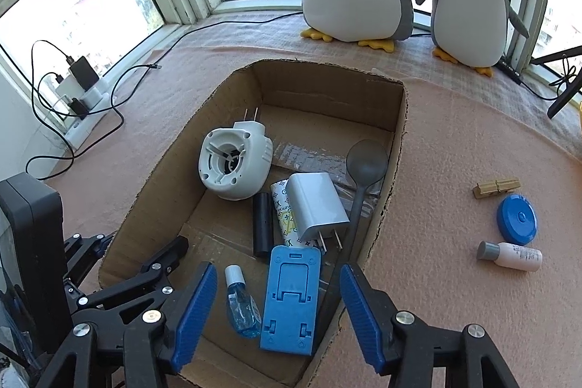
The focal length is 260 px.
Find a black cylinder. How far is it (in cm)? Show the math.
Pixel: (262, 224)
Edges: (262, 191), (263, 258)
Size in pixels = √((263 − 262)² + (258 − 191)²) = 67 px
Physical size ≈ 5.5 cm
Depth = focal length × physical size / size in pixels = 260 × 5.5 / 67 = 21.3 cm
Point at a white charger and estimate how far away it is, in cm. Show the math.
Pixel: (318, 207)
Edges: (291, 210), (339, 197)
Size in pixels = √((339 − 291)² + (210 − 197)²) = 50 px
Physical size ≈ 3.7 cm
Depth = focal length × physical size / size in pixels = 260 × 3.7 / 50 = 19.2 cm
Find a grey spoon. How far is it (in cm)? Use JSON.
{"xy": [366, 166], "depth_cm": 20.2}
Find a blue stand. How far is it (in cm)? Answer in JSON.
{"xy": [291, 302], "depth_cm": 16.5}
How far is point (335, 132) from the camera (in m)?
0.242
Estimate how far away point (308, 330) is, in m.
0.154
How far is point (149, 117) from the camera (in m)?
0.336
